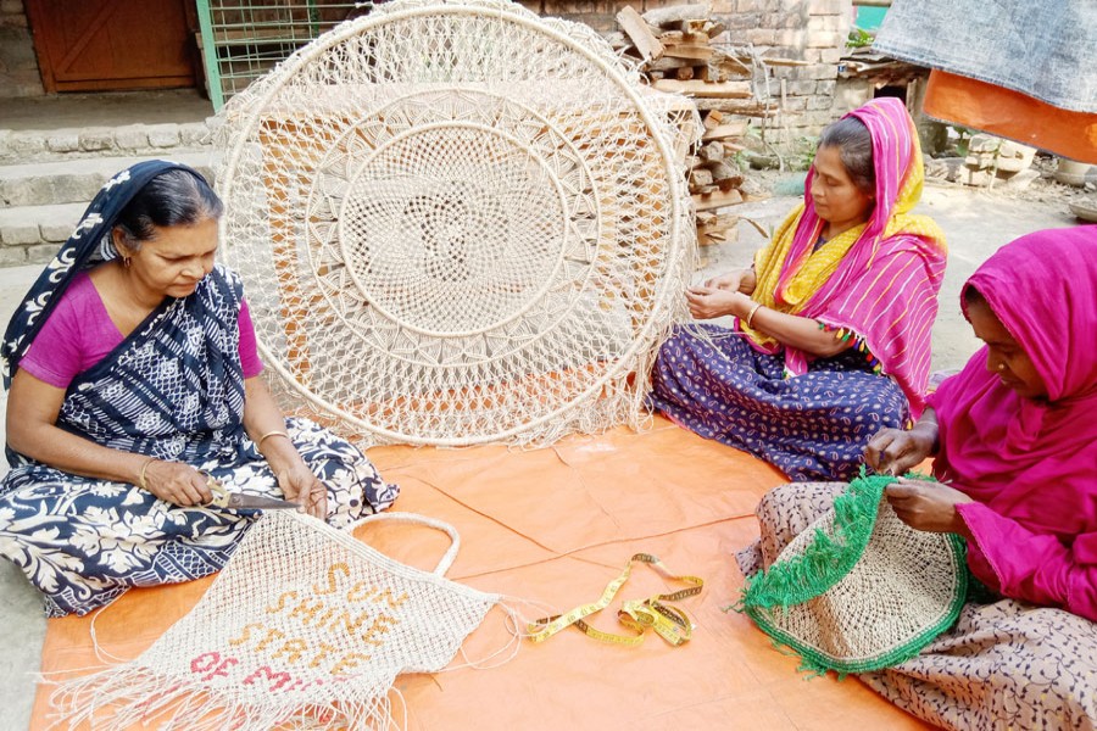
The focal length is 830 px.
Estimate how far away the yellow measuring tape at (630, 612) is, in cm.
178.5
